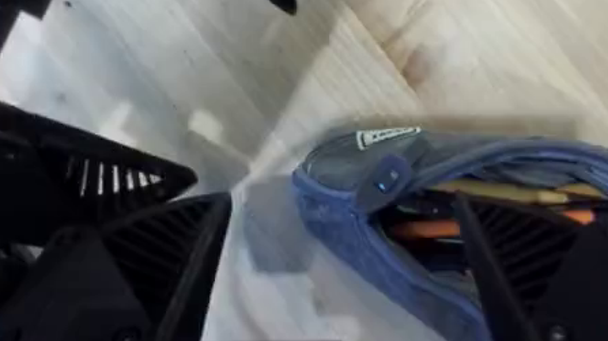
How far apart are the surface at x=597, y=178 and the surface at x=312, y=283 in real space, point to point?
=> 0.191 metres
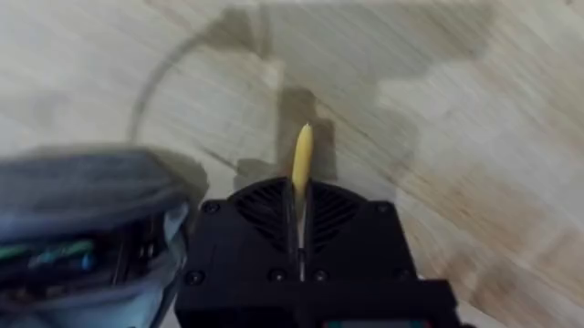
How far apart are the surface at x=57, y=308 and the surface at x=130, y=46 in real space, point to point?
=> 0.150 metres
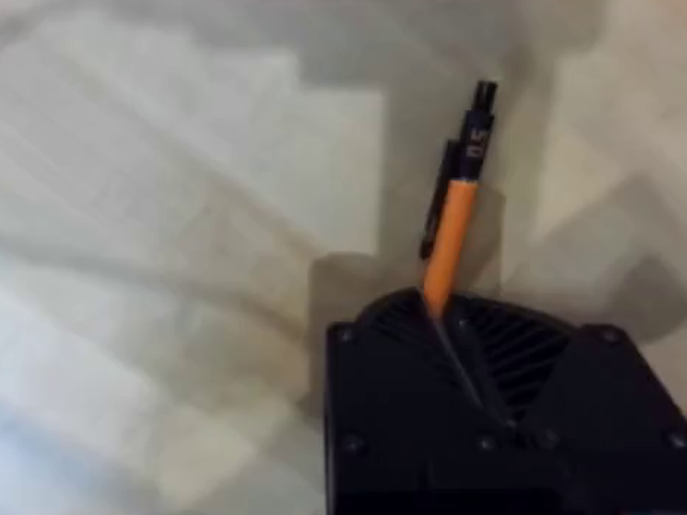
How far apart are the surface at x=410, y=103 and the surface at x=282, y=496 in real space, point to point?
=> 0.179 metres
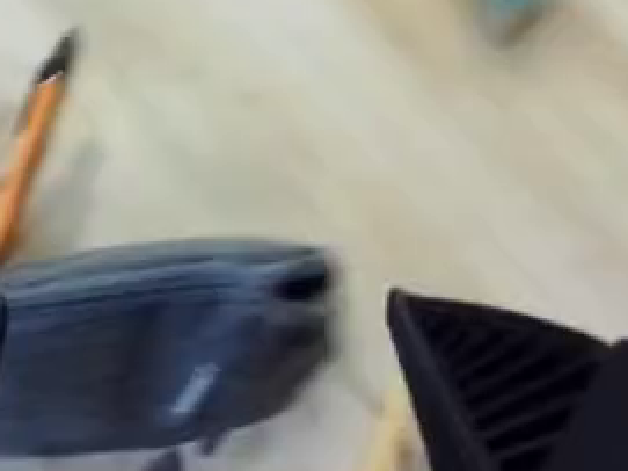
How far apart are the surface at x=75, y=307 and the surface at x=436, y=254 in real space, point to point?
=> 0.190 metres
